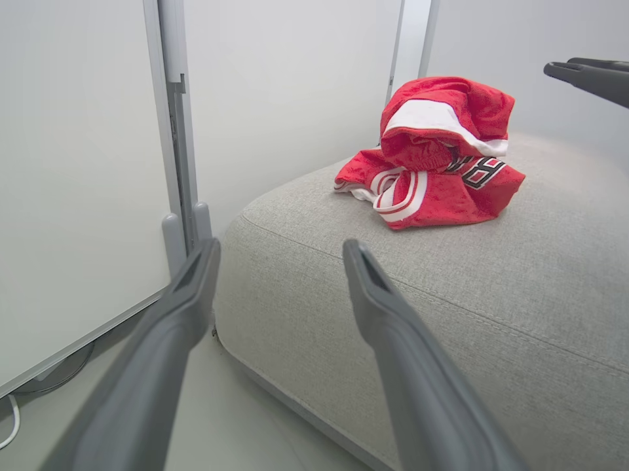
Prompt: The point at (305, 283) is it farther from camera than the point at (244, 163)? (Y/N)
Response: N

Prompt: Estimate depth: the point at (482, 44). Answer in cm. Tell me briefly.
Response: 106 cm, roughly.

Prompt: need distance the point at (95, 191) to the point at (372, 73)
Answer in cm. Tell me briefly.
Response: I get 106 cm.

